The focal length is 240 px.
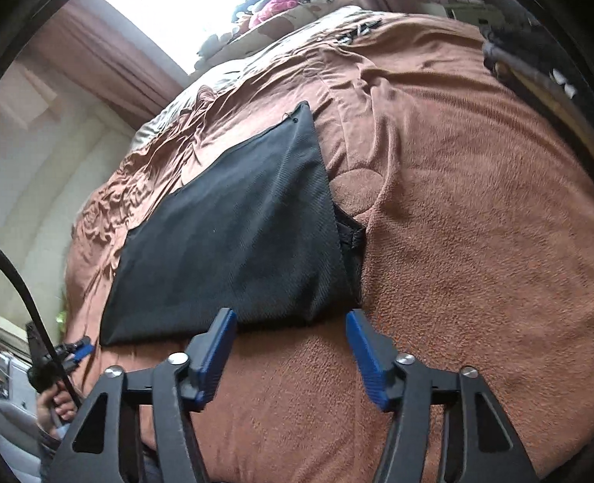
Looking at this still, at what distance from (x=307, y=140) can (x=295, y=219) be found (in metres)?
0.103

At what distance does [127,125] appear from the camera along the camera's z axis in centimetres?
124.8

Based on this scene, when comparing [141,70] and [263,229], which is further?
[141,70]

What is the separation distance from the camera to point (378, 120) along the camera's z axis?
0.637 ft

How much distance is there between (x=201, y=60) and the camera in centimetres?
109.0

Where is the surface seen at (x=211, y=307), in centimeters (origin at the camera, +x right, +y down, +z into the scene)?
(-6.9, 5.3, 17.9)

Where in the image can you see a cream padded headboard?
[46, 178]

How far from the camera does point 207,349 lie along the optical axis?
3.11 inches

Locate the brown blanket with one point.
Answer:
(465, 223)

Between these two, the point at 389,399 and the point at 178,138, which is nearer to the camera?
the point at 389,399

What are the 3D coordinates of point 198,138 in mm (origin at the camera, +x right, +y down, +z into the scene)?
(-255, -271, 552)

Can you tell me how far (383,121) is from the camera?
0.621 feet

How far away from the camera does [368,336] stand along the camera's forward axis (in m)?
0.088

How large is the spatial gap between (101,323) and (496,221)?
21.93 inches

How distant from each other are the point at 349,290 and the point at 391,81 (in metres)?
0.262

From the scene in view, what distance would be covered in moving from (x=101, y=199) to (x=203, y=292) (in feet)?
3.267

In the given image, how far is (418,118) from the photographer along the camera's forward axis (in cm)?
16.6

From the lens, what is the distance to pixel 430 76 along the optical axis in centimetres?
19.1

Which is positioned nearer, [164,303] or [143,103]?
[164,303]
